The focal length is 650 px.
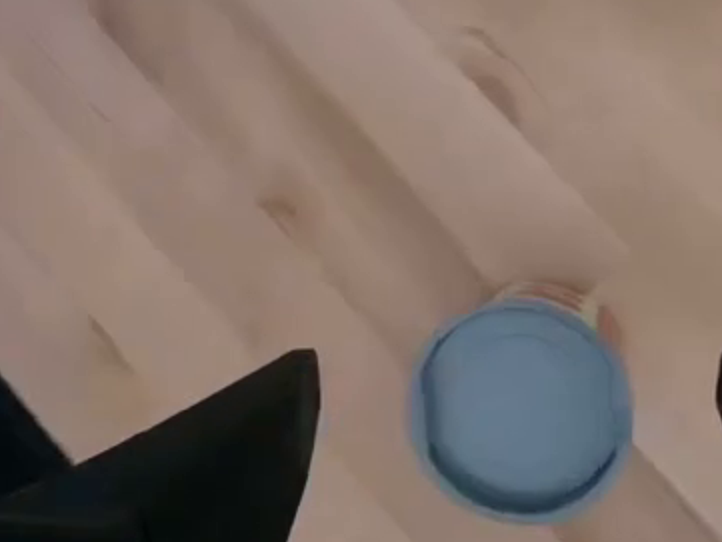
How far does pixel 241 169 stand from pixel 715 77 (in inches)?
6.90

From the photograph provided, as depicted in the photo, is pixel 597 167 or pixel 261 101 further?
pixel 261 101

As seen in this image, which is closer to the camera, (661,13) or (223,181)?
(661,13)

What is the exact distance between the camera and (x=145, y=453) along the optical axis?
7.3 cm

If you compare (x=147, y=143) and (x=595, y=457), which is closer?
(x=595, y=457)

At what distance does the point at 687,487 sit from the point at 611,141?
122mm

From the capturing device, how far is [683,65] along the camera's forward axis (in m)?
0.20

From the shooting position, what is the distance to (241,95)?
258 mm

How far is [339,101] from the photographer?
0.797 ft

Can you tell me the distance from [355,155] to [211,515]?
0.18 meters

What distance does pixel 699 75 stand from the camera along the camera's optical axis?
0.20 meters

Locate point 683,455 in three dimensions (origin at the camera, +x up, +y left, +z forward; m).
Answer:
(-0.064, -0.110, 0.208)

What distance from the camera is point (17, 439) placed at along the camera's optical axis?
0.32 meters

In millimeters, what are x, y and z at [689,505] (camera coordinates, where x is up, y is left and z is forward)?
(-81, -112, 207)

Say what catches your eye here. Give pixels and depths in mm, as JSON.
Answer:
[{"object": "lone can", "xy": [521, 407], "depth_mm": 172}]

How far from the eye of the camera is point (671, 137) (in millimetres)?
200

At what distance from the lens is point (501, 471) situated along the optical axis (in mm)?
177
